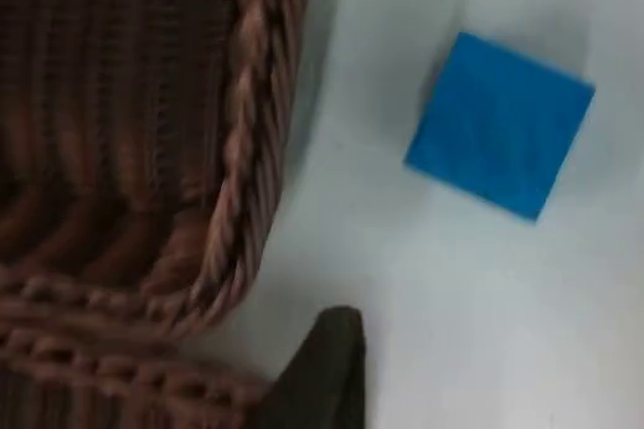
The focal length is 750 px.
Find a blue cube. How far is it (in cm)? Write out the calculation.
Pixel: (503, 118)
Opposite edges: (469, 191), (528, 59)
Size in the image = sqrt((528 - 469)^2 + (191 - 59)^2) = 145 px
Physical size: about 4.7 cm
Distance = focal length * physical size / size in the image = 750 * 4.7 / 145 = 24.3 cm
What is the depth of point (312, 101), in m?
0.304
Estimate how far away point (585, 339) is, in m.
0.289
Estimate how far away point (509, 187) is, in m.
0.246
